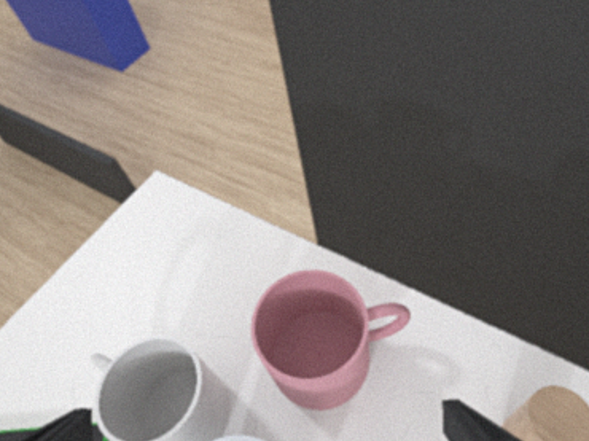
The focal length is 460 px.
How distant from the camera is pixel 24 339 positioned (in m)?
0.46

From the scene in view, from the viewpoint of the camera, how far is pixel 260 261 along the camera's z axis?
1.545ft

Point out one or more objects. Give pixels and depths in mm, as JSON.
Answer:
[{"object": "mug", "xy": [319, 336], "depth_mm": 413}, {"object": "cylinder", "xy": [554, 422], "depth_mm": 278}]

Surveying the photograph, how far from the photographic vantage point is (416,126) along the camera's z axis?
664 millimetres

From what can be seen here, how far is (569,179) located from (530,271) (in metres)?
0.24

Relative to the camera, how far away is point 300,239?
47.9 centimetres

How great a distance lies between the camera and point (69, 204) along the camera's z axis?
1.82m

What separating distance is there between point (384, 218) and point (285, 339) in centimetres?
53.6

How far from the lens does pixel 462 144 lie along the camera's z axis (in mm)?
640

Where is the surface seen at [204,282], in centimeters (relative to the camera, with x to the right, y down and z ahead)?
(-9.0, 6.3, 46.7)

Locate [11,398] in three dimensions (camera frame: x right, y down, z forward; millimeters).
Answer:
(-255, 161, 428)

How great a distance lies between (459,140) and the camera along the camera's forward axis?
0.64 meters

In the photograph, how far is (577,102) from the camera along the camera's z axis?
497mm
